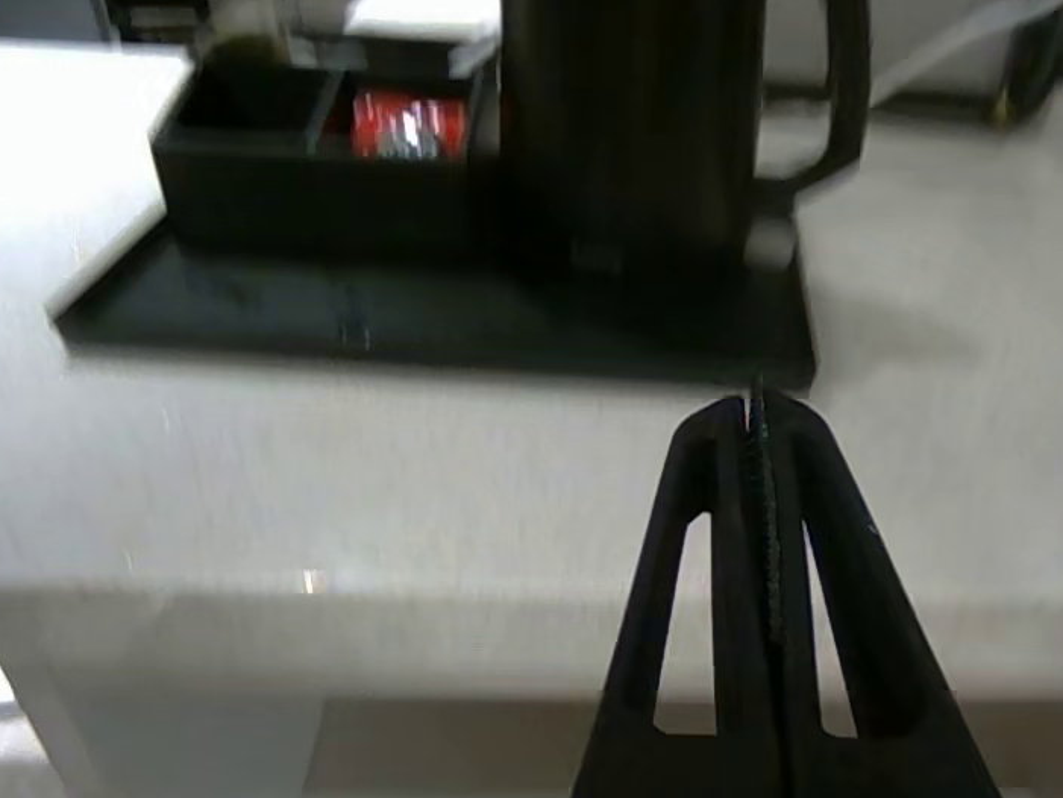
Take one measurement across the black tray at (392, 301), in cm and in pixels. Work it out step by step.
Physical size ≈ 35.3 cm
Edge pixels: (85, 289), (809, 318)
Size in pixels = √((809 − 85)² + (318 − 289)²) = 725 px
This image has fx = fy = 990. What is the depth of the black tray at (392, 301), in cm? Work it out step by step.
Depth = focal length × physical size / size in pixels = 990 × 35.3 / 725 = 48.2 cm
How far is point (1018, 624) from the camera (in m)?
0.364
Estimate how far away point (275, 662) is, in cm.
34.0
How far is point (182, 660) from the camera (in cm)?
33.9
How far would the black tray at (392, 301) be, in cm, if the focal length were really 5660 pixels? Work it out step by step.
Depth = focal length × physical size / size in pixels = 5660 × 35.3 / 725 = 275.6 cm
